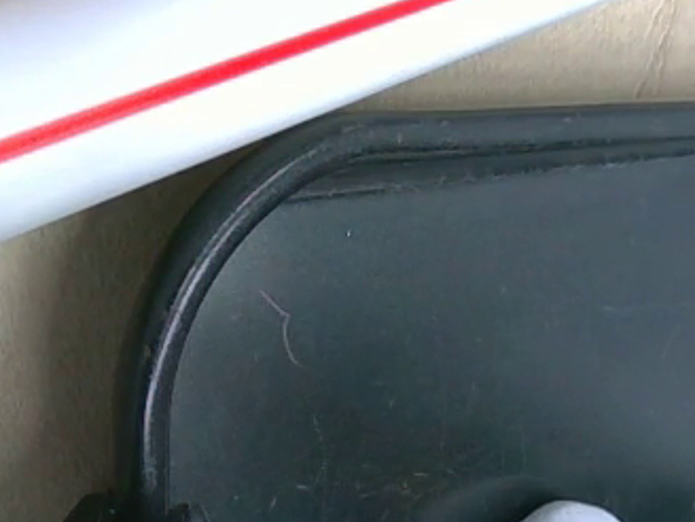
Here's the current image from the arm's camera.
distance from camera to the spot at 244,81 = 10.8 cm
distance the spot at 244,81 to the spot at 208,463 = 7.2 cm
the spot at 376,18 range from camera = 11.9 cm
the spot at 386,200 distance from viewpoint = 16.5 cm
